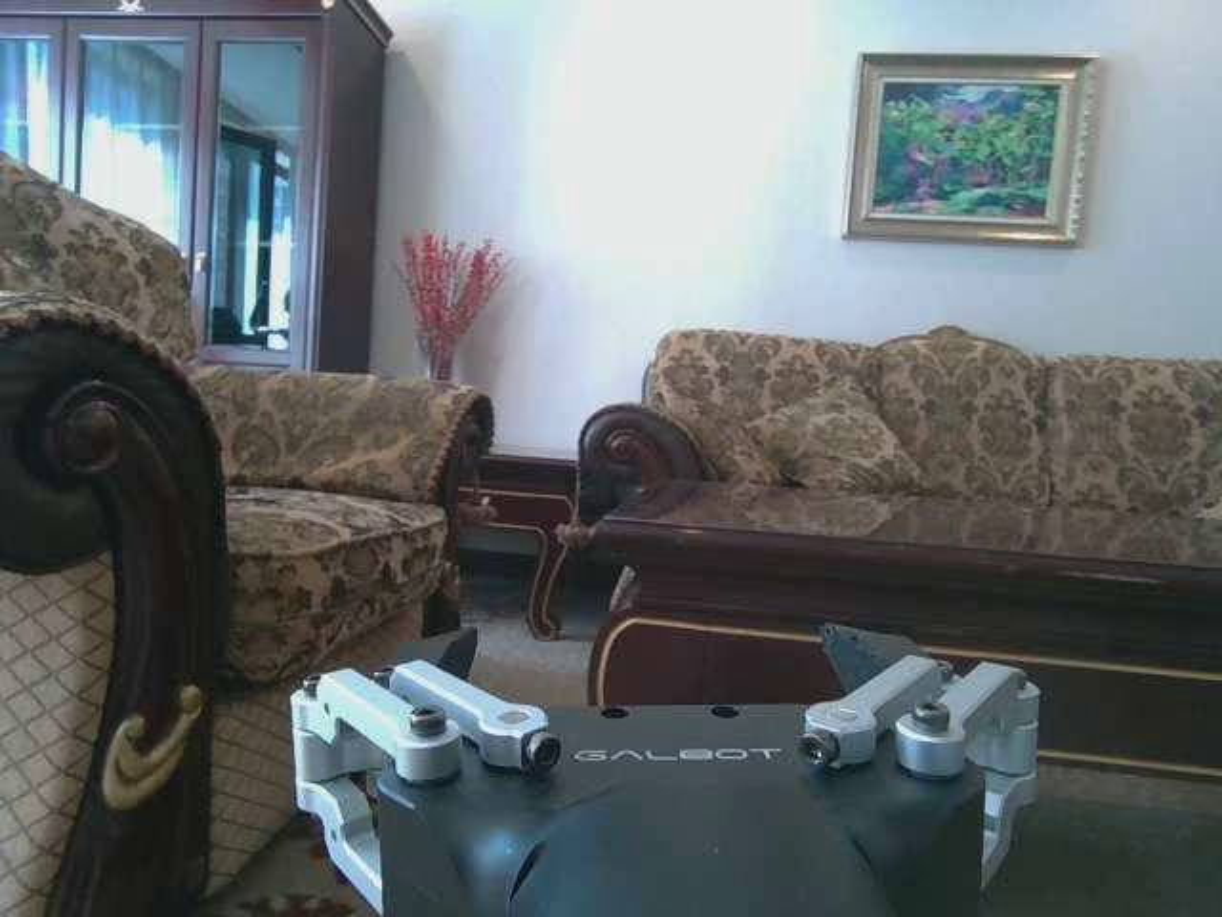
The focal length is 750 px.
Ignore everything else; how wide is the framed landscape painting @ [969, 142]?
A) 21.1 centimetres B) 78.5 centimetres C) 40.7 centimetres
B)
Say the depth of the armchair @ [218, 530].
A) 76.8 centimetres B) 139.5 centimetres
A)
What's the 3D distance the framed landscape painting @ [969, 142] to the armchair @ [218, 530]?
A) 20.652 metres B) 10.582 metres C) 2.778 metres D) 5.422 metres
C)
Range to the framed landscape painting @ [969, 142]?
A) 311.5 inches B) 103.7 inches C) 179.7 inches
B)
